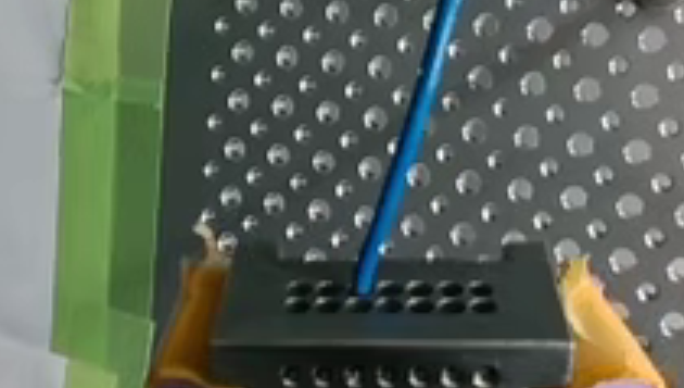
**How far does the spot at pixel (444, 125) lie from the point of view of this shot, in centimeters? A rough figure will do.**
37

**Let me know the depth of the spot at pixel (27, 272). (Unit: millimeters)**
451

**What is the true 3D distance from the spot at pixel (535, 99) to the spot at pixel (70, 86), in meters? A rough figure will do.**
0.20

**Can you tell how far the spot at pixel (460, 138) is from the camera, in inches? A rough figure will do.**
15

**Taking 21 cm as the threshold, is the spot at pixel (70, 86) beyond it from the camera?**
Yes.

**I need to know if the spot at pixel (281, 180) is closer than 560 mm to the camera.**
Yes.

